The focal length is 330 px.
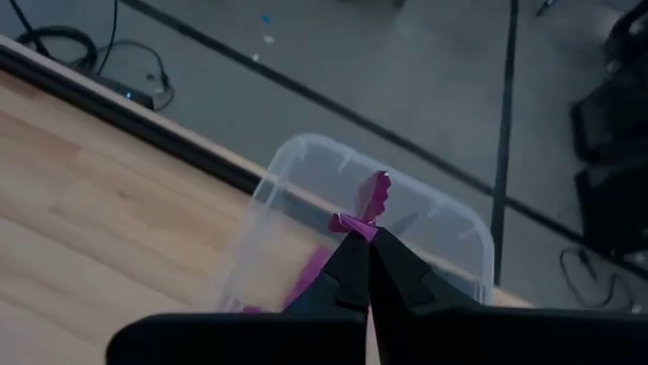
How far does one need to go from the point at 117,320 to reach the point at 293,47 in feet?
5.71

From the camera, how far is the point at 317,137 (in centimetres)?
26.2

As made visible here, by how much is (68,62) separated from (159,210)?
143.1 cm

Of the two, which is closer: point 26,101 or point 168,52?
point 26,101

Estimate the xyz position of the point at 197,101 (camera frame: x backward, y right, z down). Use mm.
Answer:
(-1444, -567, -361)

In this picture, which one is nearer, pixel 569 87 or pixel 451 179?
pixel 451 179

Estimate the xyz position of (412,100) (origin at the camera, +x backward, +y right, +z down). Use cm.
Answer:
(-188.8, 48.6, -47.7)

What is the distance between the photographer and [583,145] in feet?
7.04

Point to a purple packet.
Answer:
(369, 206)

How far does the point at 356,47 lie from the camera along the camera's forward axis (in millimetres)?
1971

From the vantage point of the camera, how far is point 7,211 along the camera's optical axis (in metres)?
0.30

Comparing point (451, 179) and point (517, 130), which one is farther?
point (517, 130)

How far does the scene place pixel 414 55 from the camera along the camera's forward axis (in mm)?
2111

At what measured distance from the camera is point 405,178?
27.4cm

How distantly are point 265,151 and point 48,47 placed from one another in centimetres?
98.0

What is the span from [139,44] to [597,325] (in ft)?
6.01

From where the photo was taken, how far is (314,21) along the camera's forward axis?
196.2 cm

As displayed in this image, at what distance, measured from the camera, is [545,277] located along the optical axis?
61.60 inches
